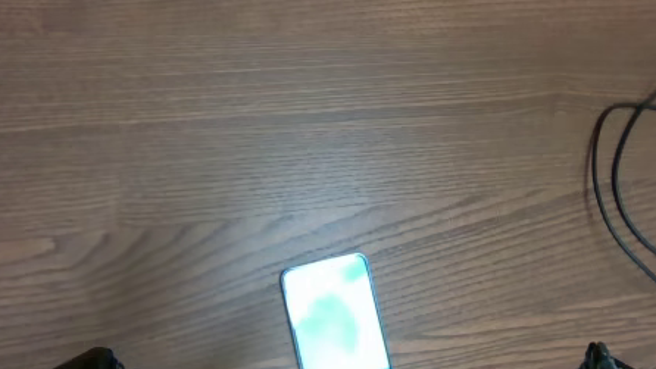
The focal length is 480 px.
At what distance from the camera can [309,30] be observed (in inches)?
18.18

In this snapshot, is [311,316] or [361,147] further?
[361,147]

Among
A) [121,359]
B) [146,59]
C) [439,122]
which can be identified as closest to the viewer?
[121,359]

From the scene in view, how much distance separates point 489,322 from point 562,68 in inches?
11.35

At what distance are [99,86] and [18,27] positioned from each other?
0.08 m

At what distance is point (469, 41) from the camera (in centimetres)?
49.5

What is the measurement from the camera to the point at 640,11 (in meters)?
0.55

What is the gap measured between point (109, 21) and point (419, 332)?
38.3 centimetres

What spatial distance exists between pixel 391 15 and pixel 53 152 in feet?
1.08

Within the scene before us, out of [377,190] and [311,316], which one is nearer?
[311,316]

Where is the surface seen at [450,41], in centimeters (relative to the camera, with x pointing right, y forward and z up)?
(12.7, 49.0, 14.6)

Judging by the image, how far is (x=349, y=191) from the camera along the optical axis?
0.43m

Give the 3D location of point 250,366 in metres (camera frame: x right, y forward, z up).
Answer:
(-0.062, 0.386, -0.148)

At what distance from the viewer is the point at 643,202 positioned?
0.50 meters

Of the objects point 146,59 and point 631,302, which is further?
point 631,302

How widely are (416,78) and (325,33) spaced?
0.10m

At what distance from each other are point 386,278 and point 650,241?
11.90 inches

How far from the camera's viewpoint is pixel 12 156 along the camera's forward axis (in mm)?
387

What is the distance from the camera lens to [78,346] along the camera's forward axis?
1.201 ft

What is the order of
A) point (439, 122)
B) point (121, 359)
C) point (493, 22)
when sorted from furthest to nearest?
point (493, 22) → point (439, 122) → point (121, 359)

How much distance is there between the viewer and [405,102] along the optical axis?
18.32 inches

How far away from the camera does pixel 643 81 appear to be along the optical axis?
53.2 centimetres

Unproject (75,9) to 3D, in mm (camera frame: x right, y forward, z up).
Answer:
(-213, 422, 148)
